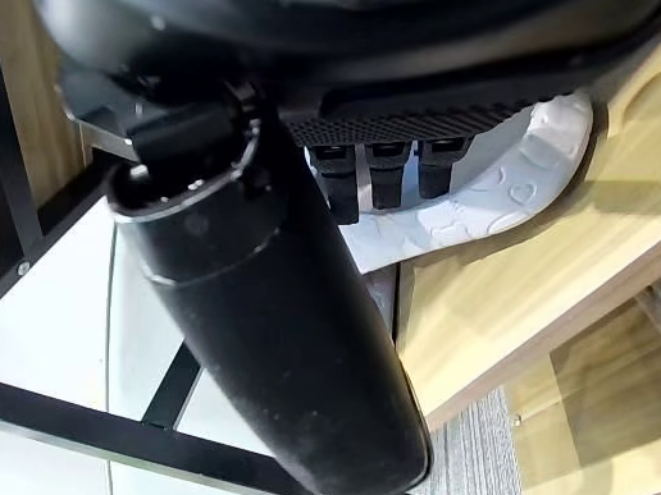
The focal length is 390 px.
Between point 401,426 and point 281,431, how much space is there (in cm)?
2.5

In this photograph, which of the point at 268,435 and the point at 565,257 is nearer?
the point at 268,435

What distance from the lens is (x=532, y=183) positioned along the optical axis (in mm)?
168

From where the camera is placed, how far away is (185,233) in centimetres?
5.0

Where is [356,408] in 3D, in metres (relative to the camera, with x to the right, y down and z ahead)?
(0.005, 0.029, 0.070)

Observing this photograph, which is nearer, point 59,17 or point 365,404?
point 59,17

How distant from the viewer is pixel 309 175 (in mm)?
61

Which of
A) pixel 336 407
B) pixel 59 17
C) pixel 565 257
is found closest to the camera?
pixel 59 17

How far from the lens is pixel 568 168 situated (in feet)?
0.521

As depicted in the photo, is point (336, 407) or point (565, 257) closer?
point (336, 407)

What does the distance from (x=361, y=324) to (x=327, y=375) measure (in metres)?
0.010

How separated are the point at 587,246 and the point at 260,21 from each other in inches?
5.74

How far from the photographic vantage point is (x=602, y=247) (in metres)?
0.135

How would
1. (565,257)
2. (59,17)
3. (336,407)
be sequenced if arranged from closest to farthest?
(59,17) → (336,407) → (565,257)

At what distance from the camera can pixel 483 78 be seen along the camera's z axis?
0.169 ft

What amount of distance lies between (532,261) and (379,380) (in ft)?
0.416

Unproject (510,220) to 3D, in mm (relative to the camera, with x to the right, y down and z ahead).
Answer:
(83, -13, 176)

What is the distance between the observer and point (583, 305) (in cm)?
13.7

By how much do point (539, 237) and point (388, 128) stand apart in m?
0.130

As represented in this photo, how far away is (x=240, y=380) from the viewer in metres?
0.063

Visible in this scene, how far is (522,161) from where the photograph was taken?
16.9 centimetres

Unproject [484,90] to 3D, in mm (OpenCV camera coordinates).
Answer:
(22, -22, 53)
